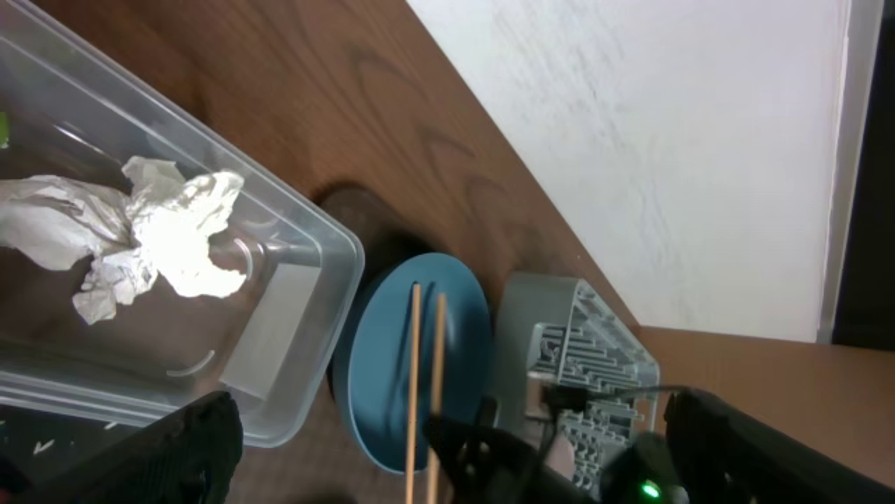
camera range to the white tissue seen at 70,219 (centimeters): 22.3
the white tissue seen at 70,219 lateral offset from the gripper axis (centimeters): 18.8 to the left
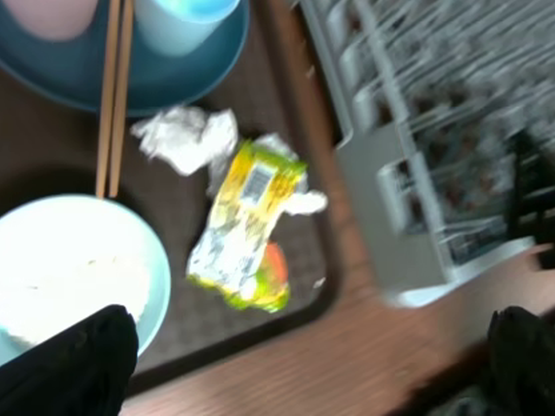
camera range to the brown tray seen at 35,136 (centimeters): 31.6
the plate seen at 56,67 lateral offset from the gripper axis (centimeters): 19.5 to the left
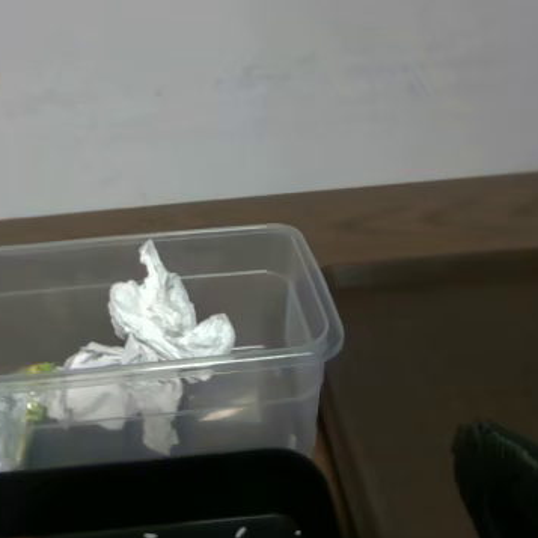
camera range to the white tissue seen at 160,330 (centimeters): 29.0
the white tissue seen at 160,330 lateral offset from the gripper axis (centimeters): 3.6 to the left
